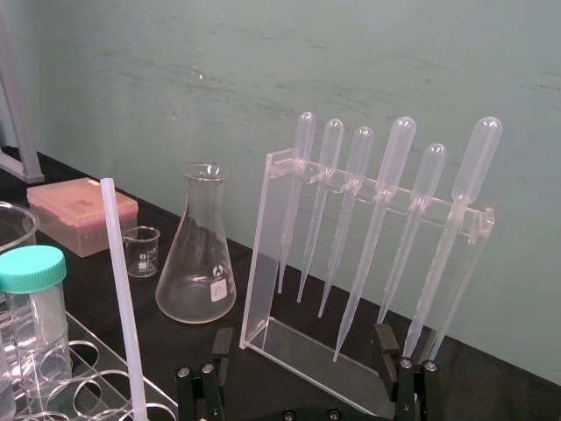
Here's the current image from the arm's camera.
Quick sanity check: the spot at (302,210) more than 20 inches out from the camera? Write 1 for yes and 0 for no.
1
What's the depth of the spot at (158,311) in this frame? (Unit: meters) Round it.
0.36 meters
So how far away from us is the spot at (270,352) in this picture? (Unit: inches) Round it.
13 inches
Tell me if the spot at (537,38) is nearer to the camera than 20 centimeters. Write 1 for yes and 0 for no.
0
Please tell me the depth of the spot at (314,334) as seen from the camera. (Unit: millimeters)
360 millimeters
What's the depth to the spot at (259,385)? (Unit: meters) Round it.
0.29 meters
